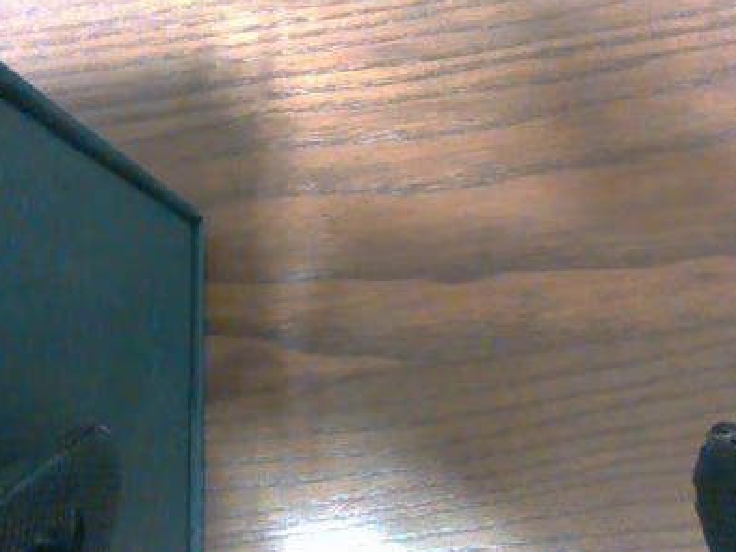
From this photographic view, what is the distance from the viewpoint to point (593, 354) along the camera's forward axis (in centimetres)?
15.1

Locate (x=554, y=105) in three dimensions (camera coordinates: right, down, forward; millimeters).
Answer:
(54, -49, 168)

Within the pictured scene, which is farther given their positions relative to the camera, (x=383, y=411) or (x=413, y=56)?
(x=413, y=56)

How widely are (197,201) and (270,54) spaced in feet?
0.169

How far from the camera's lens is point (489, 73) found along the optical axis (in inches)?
6.83

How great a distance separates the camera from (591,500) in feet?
0.472

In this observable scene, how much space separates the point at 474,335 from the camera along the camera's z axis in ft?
0.516

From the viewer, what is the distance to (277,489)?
0.515 feet

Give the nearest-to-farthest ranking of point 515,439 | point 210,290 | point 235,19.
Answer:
point 515,439
point 210,290
point 235,19

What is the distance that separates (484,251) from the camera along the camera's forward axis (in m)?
0.162

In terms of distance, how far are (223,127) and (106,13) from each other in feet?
0.206

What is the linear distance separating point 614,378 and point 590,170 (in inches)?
2.22

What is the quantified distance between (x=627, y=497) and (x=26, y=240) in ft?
0.455

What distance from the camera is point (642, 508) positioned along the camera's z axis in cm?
14.2

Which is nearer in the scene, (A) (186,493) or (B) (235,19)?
(A) (186,493)

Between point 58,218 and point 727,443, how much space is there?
11.8cm

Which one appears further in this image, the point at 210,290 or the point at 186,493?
the point at 210,290

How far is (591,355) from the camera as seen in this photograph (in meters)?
0.151

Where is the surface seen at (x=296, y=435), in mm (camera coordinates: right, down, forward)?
(-18, 41, 159)

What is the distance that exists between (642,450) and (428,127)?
103mm

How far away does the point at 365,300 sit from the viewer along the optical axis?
16.4 centimetres

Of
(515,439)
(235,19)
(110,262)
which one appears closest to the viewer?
(110,262)

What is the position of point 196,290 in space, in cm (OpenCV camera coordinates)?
(-4.7, 0.4, 16.8)
